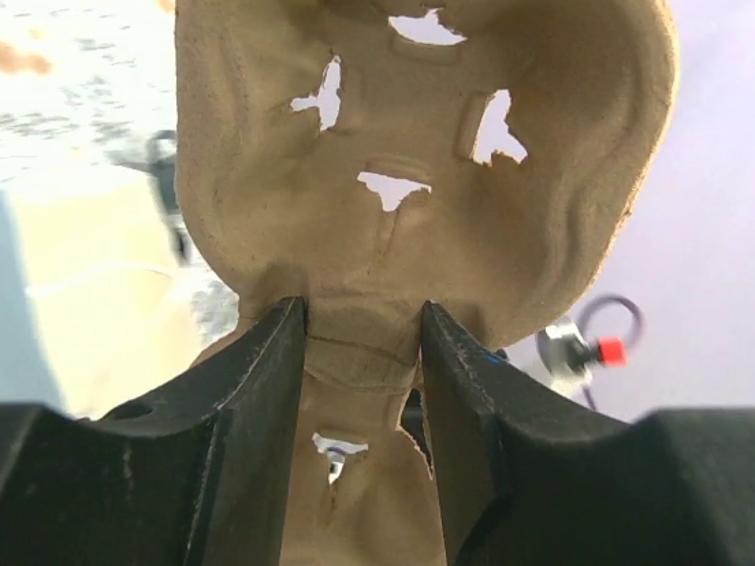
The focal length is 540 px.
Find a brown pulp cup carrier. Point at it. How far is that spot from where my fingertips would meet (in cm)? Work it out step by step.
Where the fingertips would meet: at (360, 307), depth ≈ 14.9 cm
Brown pulp cup carrier: at (560, 12), depth ≈ 11.3 cm
Ahead = object depth − fingertip depth = 11.3 − 14.9 = -3.6 cm
Right of the fingertips ≈ 4.3 cm
Down from the fingertips ≈ -6.7 cm
Distance = √(ahead² + right² + down²) = √((-3.6)² + 4.3² + (-6.7)²) = 8.7 cm
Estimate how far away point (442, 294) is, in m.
0.145
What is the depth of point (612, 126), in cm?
11.3
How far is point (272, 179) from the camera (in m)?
0.145
